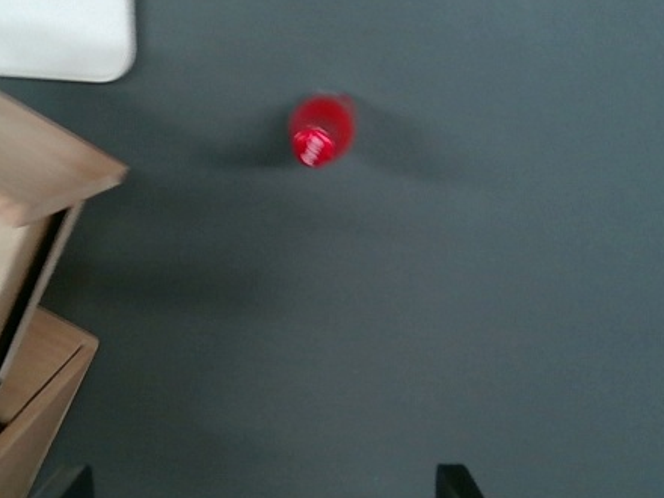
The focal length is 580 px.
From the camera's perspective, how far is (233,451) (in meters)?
0.730

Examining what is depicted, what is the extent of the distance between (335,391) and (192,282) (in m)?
0.215

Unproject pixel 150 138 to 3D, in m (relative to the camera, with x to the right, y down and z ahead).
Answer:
(-0.189, -0.115, 0.596)

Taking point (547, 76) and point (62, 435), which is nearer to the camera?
point (547, 76)

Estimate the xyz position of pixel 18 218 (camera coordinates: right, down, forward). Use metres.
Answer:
(-0.155, -0.015, 0.279)

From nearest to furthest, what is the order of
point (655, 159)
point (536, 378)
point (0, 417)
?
1. point (0, 417)
2. point (655, 159)
3. point (536, 378)

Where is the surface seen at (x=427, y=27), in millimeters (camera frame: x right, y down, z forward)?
(89, -207, 560)

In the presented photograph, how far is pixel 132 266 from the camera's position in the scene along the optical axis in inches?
25.38

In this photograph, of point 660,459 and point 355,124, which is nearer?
point 355,124

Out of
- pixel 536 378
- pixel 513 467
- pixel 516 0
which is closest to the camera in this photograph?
pixel 516 0

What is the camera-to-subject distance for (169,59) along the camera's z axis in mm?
571

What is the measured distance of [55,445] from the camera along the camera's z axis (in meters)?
0.732

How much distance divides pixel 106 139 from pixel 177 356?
264 millimetres

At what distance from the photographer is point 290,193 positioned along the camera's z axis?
2.018 ft

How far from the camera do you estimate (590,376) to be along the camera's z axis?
0.684m

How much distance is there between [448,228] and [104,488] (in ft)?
1.862

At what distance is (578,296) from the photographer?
650 mm

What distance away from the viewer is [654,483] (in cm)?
73.5

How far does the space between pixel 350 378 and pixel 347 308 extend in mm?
92

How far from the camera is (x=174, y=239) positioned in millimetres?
634

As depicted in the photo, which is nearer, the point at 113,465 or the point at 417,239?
the point at 417,239

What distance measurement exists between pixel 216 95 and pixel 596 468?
2.077 ft

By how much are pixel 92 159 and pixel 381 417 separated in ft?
1.517
